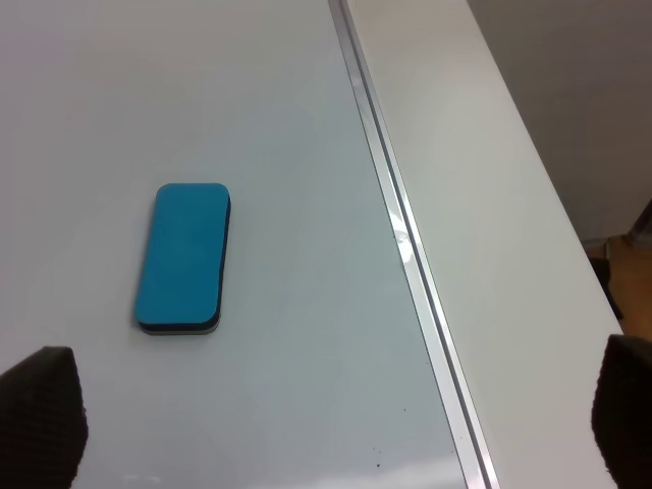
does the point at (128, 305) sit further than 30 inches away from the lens no
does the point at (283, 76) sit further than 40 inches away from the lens no
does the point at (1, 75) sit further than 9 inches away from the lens yes
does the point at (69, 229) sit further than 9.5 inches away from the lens yes
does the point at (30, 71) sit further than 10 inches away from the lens yes
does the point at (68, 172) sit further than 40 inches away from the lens no
